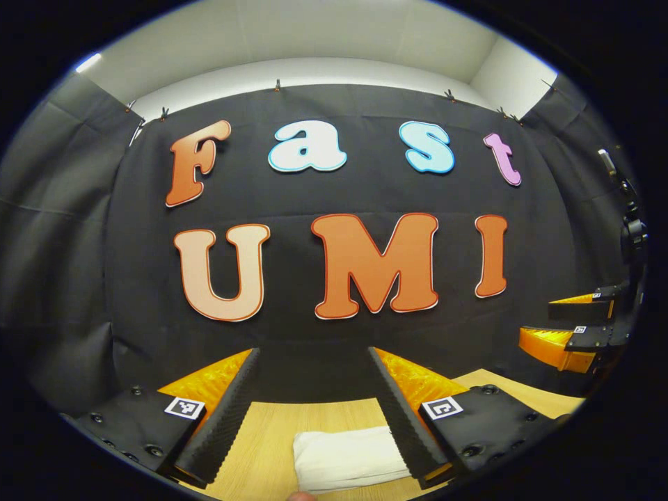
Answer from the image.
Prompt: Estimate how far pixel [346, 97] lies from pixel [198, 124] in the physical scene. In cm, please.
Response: 49.1 cm

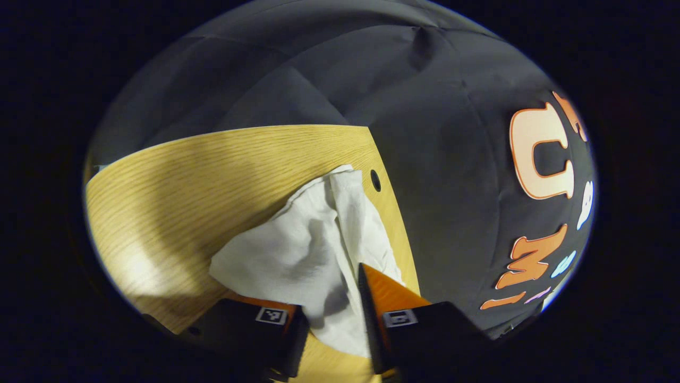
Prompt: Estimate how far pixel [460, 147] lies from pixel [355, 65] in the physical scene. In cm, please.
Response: 43.8 cm

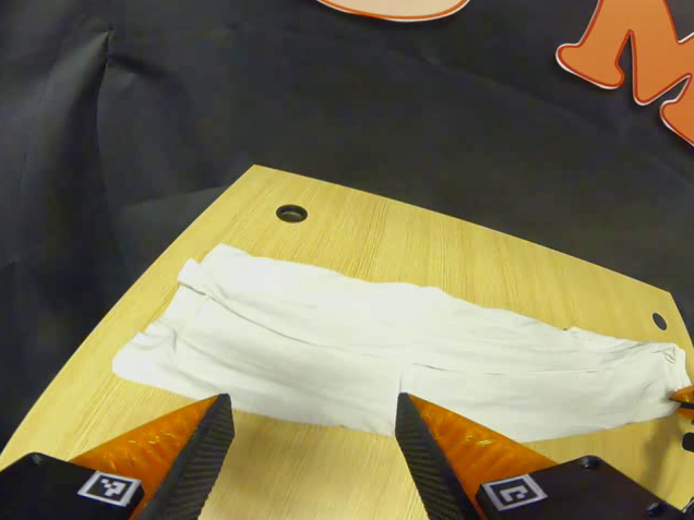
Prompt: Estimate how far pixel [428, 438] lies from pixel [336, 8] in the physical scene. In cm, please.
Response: 59.7 cm

